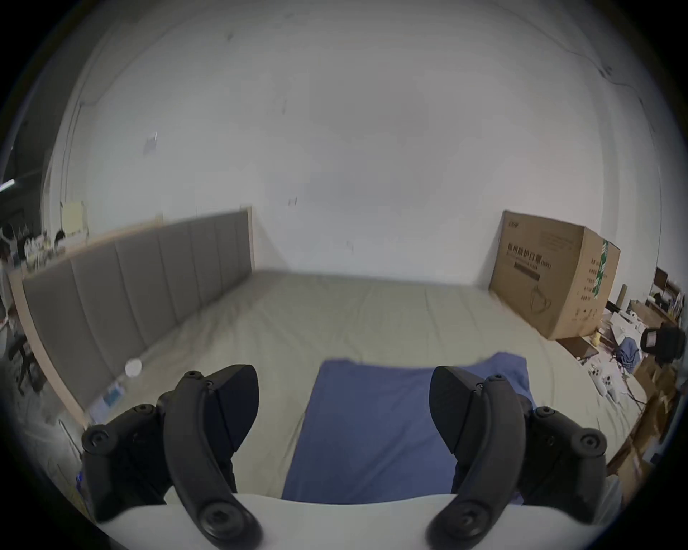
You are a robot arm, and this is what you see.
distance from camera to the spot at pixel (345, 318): 73.0cm
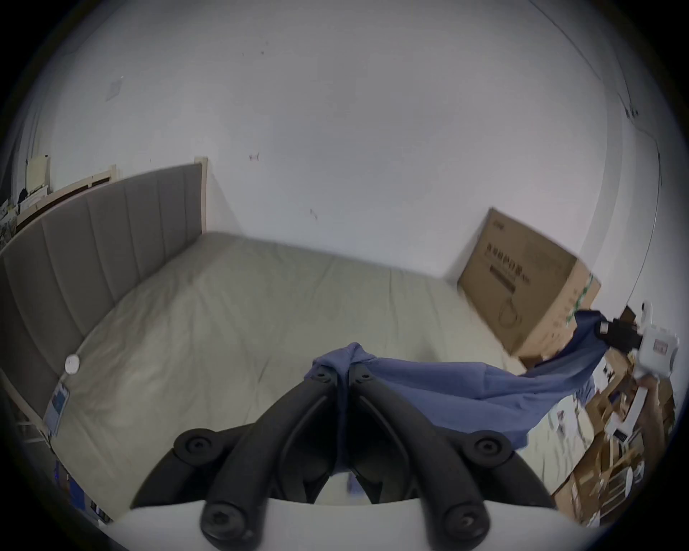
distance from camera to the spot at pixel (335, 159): 81.7cm
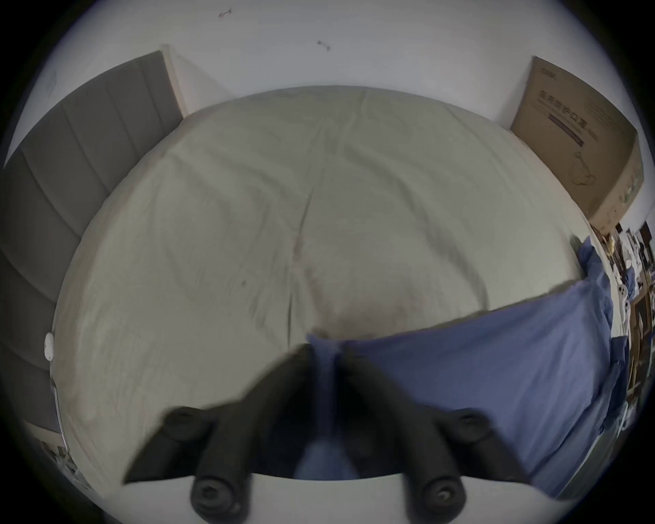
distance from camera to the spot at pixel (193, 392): 9.3cm
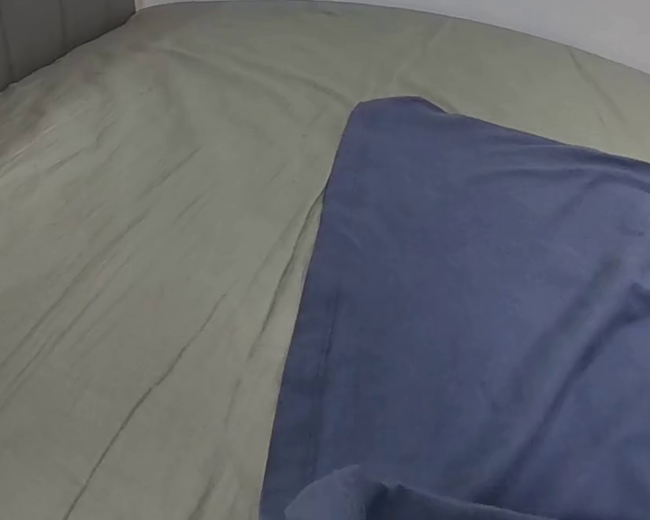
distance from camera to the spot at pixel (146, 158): 35.3cm
